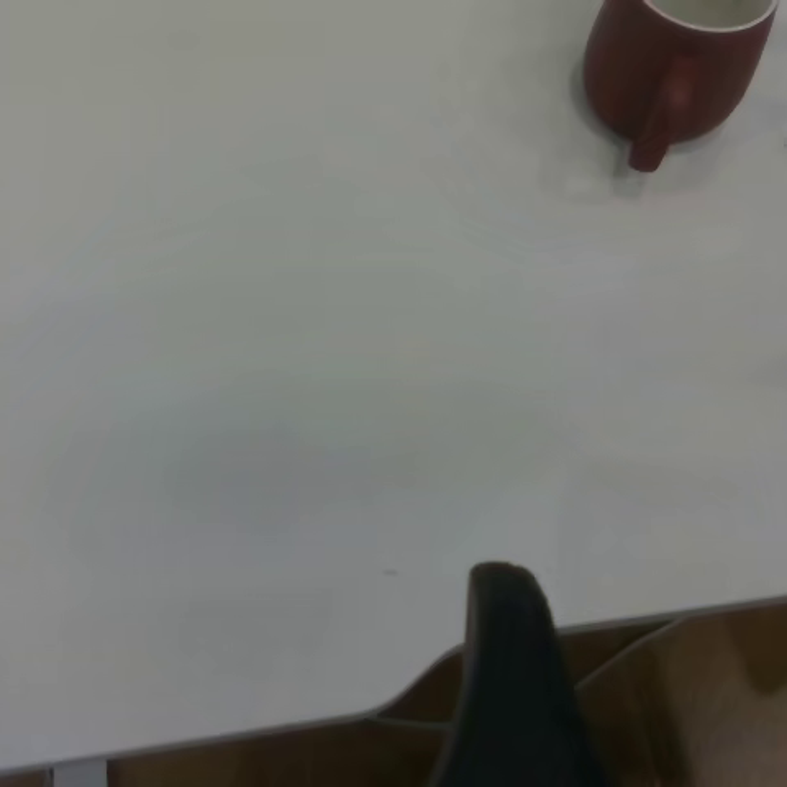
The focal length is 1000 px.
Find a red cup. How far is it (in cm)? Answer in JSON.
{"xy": [677, 66], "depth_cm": 51.1}
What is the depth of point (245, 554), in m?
0.469
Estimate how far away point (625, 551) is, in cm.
47.3
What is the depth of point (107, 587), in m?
0.462
